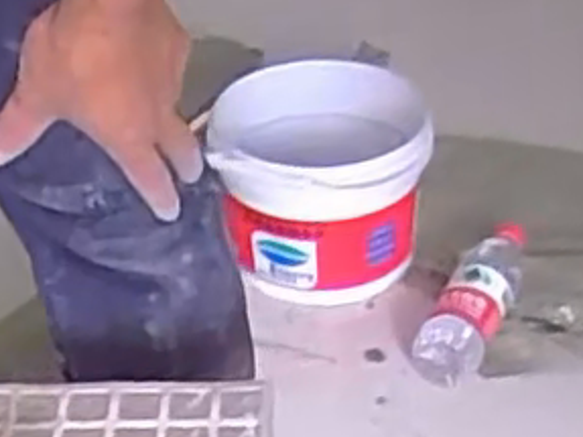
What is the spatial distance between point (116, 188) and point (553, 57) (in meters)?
1.649

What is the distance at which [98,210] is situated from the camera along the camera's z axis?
72.5cm

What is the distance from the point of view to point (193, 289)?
767 mm

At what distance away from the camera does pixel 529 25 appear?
225.2 centimetres

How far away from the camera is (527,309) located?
1250mm

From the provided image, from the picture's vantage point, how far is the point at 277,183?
3.974 ft

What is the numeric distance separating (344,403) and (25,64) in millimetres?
600

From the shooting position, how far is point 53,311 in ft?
2.576

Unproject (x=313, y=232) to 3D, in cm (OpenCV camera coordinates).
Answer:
(2.2, 1.4, 122.1)

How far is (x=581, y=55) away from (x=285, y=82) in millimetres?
1052

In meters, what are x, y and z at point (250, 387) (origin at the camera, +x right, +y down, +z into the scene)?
(-0.023, 0.094, 0.689)

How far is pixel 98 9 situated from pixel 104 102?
0.060 m

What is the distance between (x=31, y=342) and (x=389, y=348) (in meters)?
0.353

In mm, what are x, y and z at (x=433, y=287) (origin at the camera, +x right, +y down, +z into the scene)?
(149, 72, 1303)

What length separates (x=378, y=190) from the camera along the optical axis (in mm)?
1226

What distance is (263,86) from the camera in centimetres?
134.0

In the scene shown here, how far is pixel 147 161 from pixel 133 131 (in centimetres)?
2.4

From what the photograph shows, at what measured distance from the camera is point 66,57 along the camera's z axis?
0.642 m

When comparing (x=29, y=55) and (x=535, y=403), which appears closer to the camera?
(x=29, y=55)
